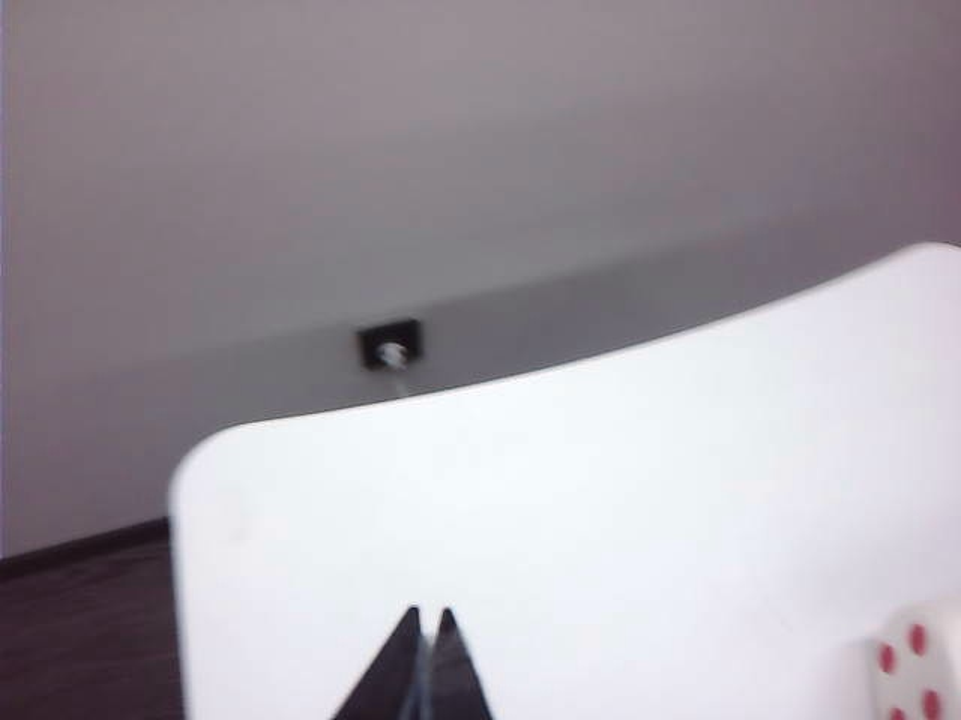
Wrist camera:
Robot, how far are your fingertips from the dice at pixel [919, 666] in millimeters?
357 millimeters.
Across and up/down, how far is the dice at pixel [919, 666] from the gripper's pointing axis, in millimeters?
Right by 224 millimeters, down by 224 millimeters.
